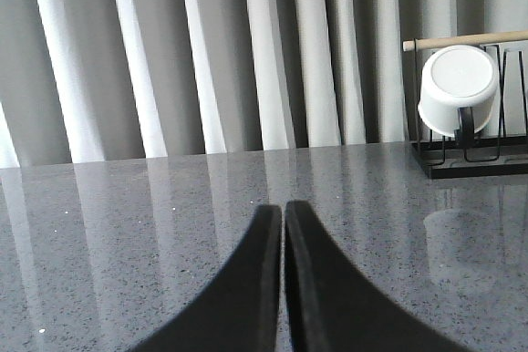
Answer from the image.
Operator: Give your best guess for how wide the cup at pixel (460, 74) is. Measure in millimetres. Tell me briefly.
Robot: Somewhere near 86 mm.
